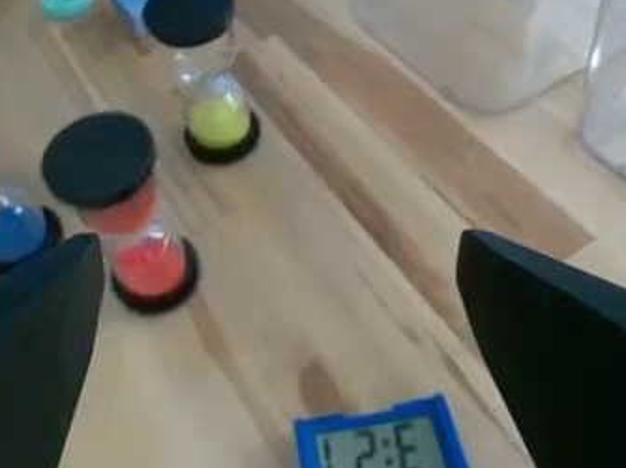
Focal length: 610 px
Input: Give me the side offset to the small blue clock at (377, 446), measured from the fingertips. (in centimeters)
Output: right: 4.5 cm
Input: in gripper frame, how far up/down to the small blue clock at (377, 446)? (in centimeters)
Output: down: 13.7 cm
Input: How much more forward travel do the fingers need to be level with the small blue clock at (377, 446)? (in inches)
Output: roughly 3.4 in
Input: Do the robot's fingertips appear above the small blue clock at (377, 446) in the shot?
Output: yes
